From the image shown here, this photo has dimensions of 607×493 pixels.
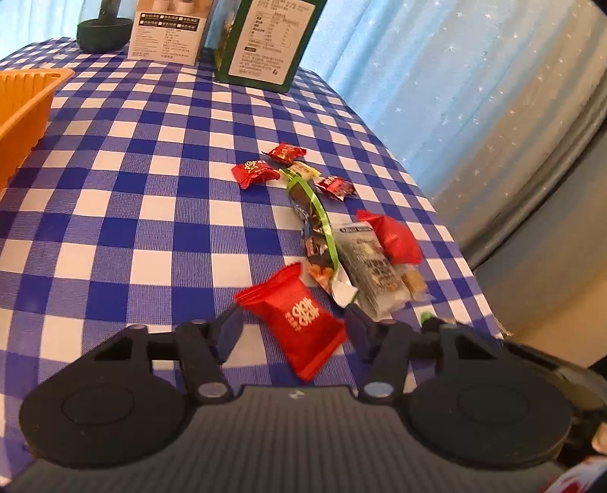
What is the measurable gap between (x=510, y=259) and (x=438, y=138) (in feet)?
1.904

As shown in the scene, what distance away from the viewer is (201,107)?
0.314 m

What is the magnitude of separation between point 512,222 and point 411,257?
1020 mm

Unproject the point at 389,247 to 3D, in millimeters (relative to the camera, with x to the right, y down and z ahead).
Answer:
(81, 6, 237)

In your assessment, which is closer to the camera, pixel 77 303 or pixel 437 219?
pixel 77 303

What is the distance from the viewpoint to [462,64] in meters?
0.593

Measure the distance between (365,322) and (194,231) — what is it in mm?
141

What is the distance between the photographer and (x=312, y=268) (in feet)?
0.654

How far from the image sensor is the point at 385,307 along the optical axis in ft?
0.643

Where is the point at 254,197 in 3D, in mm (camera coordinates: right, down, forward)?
(-36, -38, 247)

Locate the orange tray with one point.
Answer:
[27,99]

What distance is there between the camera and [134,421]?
4.3 centimetres

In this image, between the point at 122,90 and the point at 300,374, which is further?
the point at 122,90

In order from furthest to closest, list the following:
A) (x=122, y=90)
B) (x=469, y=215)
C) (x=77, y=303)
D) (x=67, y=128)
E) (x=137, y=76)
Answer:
1. (x=469, y=215)
2. (x=137, y=76)
3. (x=122, y=90)
4. (x=67, y=128)
5. (x=77, y=303)

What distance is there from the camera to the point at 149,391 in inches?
2.12

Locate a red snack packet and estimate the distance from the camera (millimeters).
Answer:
(296, 322), 158 millimeters

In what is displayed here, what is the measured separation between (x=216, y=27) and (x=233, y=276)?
551 mm

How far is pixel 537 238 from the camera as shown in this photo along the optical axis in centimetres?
78.9

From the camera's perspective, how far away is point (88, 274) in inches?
5.67
